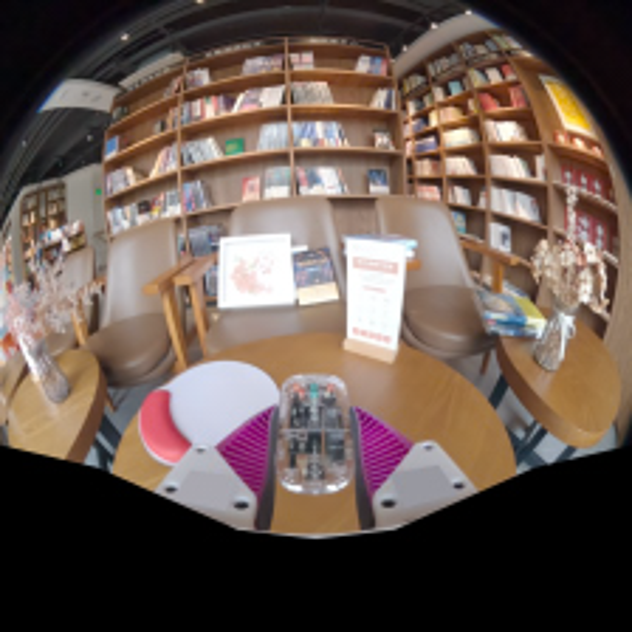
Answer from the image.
(1) Need to know if pixel 337,210 is further from the camera than pixel 390,198. (Y/N)
Solution: Y
(2) what is distance of pixel 215,272 to the camera
Solution: Approximately 1875 millimeters
(3) When you look at this photo, can you tell me which of the two, pixel 424,466 or pixel 139,376, is positioned farther away from the camera that took it?
Solution: Pixel 139,376
(4) How far apart, point to point, are pixel 249,218 and pixel 424,466?
Solution: Approximately 1083 millimeters
(5) In this picture, how far from the camera is pixel 181,227?
Solution: Approximately 1835 millimeters
(6) how far away is pixel 249,218 from the camera in this shot
Solution: Approximately 991 millimeters
